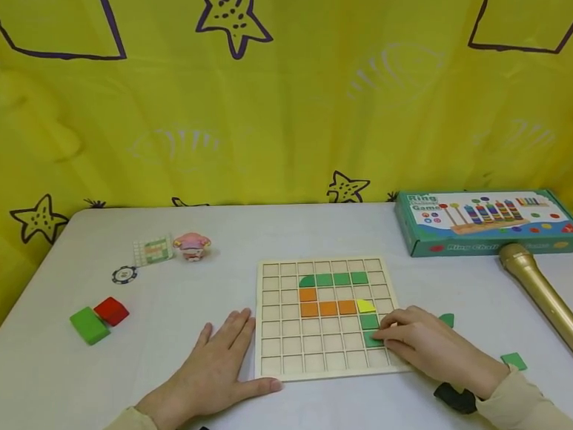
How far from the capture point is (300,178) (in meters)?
0.691

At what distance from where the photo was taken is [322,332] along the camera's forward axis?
506mm

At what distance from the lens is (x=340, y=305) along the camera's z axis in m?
0.539

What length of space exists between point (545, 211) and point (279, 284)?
514 millimetres

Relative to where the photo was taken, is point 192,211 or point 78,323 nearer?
point 78,323

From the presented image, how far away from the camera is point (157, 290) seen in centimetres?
58.1

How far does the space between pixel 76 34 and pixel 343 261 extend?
1.687 ft

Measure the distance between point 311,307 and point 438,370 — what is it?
20.9 centimetres

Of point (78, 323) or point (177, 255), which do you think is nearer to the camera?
point (78, 323)

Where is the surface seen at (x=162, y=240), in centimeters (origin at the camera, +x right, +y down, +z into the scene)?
(-22.7, 5.4, 66.7)

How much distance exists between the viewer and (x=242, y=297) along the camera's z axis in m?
0.560

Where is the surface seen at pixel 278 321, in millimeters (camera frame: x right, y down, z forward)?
(-12, 179, 524)

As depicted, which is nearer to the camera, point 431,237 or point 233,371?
point 233,371

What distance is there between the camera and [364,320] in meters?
0.515

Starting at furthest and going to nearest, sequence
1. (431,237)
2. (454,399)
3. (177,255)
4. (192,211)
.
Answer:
1. (192,211)
2. (177,255)
3. (431,237)
4. (454,399)

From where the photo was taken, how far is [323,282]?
1.882 ft

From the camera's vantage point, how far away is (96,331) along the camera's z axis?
521mm

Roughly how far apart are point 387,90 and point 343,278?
339 millimetres

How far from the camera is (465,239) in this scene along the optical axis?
57.8 centimetres

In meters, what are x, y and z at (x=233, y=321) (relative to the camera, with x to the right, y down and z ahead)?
(-0.079, 0.176, 0.523)

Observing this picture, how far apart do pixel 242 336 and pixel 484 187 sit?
0.574 meters

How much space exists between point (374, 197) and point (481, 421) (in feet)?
1.501

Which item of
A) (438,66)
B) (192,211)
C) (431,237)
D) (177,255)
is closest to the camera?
(438,66)
